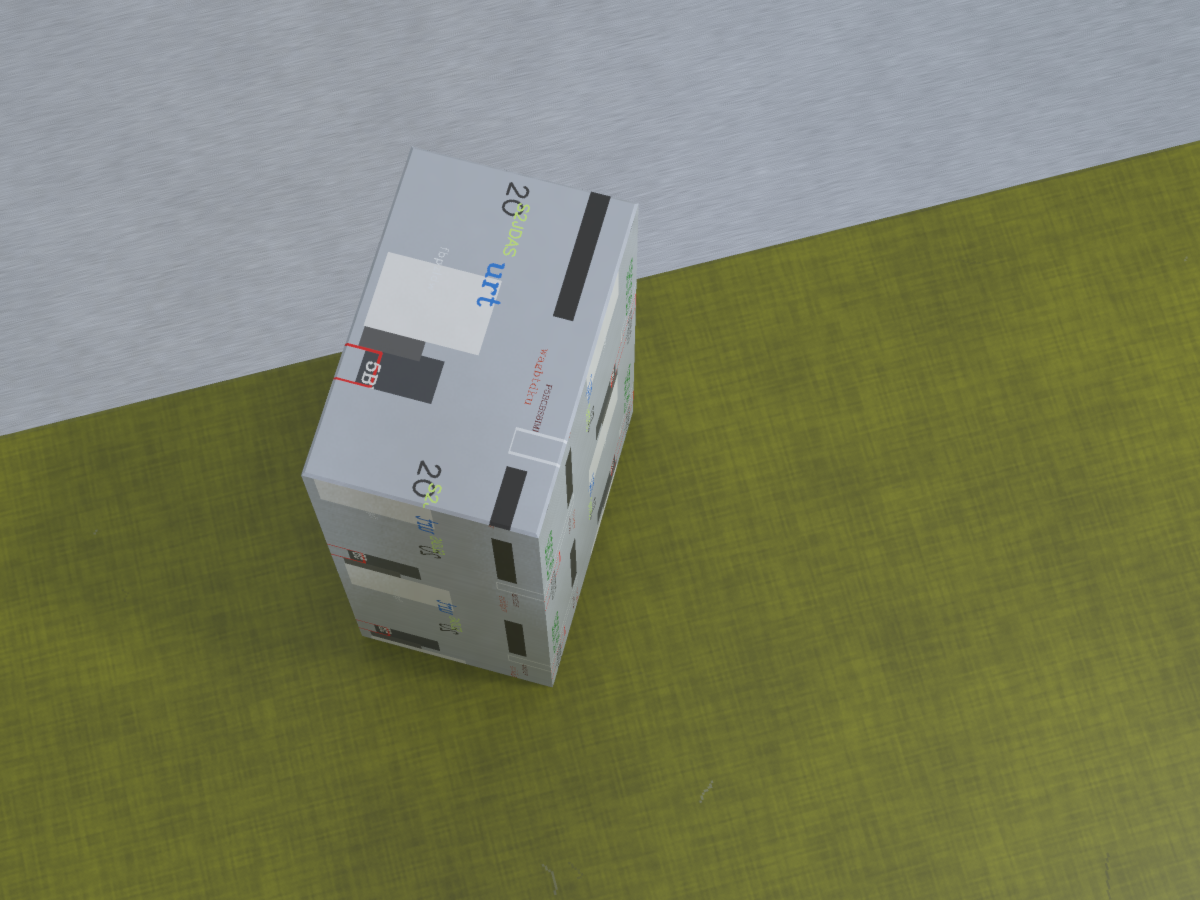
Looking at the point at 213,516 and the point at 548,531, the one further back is the point at 213,516.
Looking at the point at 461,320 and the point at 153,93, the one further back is the point at 153,93.
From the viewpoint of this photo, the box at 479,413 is 23.4 in away.
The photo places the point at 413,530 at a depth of 24.0 in.
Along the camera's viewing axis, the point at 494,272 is 23.9 in out.
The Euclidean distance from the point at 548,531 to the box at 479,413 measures 1.4 in.
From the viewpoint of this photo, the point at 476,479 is 23.2 in away.
